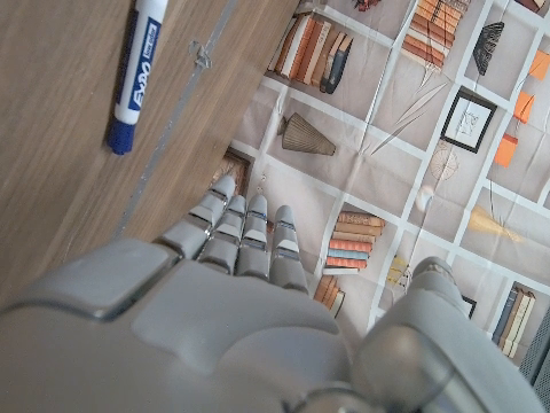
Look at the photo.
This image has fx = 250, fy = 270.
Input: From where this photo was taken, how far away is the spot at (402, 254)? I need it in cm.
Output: 58.2 cm
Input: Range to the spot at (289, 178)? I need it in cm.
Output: 57.7 cm
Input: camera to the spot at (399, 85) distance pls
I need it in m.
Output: 0.566 m
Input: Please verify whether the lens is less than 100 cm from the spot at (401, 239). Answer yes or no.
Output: yes
